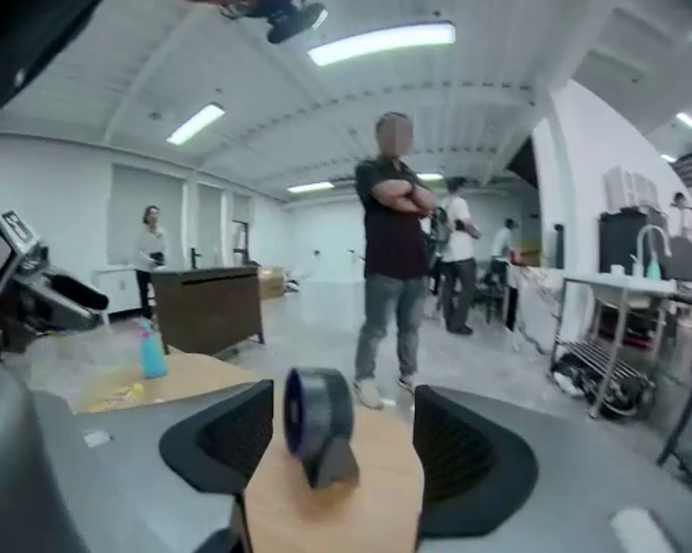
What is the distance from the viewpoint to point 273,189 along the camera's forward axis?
5235 mm

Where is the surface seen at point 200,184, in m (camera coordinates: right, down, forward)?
(-3.172, -2.063, 3.775)

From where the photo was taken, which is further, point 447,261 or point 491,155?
point 491,155

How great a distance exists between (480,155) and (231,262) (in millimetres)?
5854

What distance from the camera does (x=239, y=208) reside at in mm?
4923

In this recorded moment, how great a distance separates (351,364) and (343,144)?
11.895 feet

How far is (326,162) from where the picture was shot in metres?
4.150

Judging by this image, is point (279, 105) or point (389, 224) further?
point (279, 105)

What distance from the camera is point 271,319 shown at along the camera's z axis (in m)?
2.725

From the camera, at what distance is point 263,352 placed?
1711mm

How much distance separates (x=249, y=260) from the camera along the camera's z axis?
16.808 feet

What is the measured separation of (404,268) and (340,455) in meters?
0.868

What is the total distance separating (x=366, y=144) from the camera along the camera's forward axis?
11.184 ft

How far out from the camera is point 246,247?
5.080m

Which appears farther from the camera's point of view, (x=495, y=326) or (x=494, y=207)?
(x=494, y=207)

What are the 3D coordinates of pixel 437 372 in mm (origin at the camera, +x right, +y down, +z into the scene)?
(690, 723, 1382)

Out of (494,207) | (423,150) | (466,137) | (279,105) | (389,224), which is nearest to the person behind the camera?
(389,224)

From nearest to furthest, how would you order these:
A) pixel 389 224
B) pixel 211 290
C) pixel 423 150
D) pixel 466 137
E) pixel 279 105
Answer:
pixel 389 224, pixel 211 290, pixel 279 105, pixel 466 137, pixel 423 150

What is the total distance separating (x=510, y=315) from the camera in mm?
1756

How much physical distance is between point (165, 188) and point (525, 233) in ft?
25.898

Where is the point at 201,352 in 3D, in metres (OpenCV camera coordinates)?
(-1.021, 0.529, 1.223)

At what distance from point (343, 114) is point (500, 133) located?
97.17 inches

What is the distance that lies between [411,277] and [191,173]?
4878 millimetres
